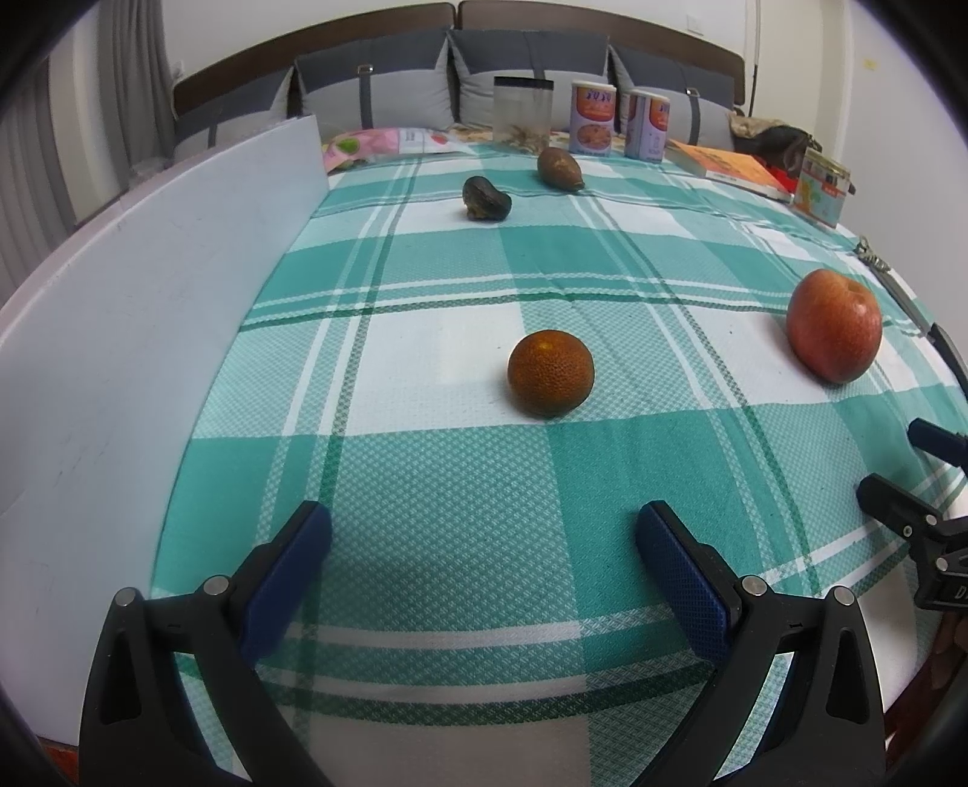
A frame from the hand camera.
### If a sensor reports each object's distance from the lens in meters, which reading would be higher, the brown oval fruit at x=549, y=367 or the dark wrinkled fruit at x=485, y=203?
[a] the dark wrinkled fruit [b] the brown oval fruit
[a] the dark wrinkled fruit

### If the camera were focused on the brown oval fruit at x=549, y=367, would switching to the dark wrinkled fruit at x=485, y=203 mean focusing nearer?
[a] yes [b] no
[b] no

